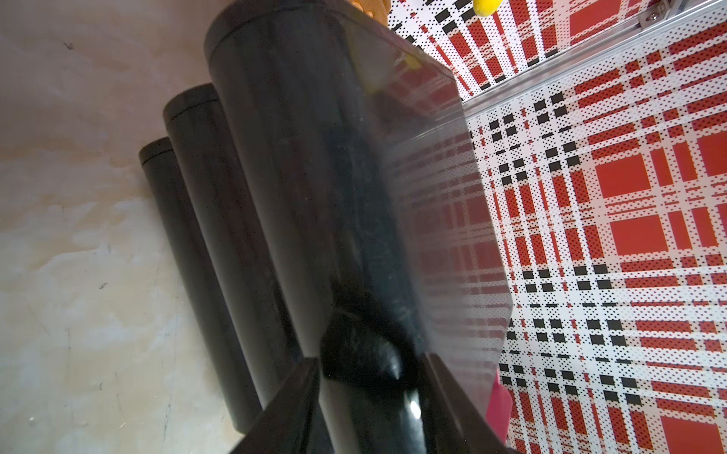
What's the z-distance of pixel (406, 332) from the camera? 91 millimetres.
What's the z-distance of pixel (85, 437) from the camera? 146 millimetres.
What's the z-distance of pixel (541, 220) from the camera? 611 millimetres.
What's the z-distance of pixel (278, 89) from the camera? 90 millimetres.
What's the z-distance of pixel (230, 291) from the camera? 129 millimetres.
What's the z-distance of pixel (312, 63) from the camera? 93 millimetres.
